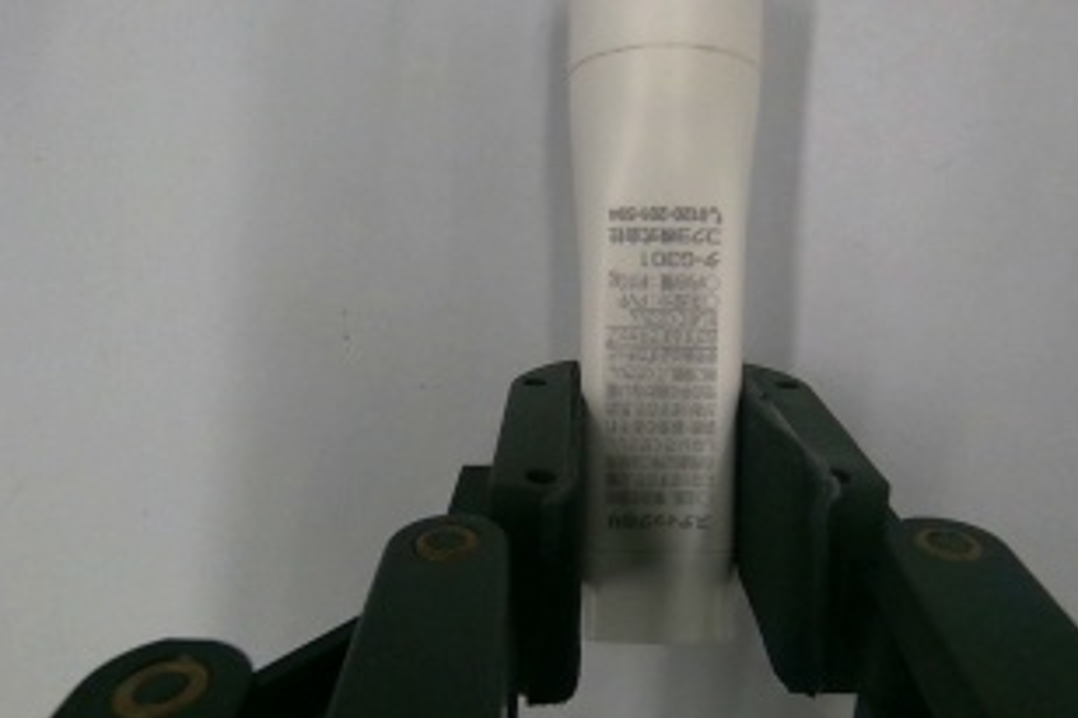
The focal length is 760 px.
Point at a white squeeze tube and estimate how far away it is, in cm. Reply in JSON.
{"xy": [666, 54], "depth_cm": 8.4}
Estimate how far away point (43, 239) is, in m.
0.13
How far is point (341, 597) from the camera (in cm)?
12.3
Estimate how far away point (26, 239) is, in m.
0.13
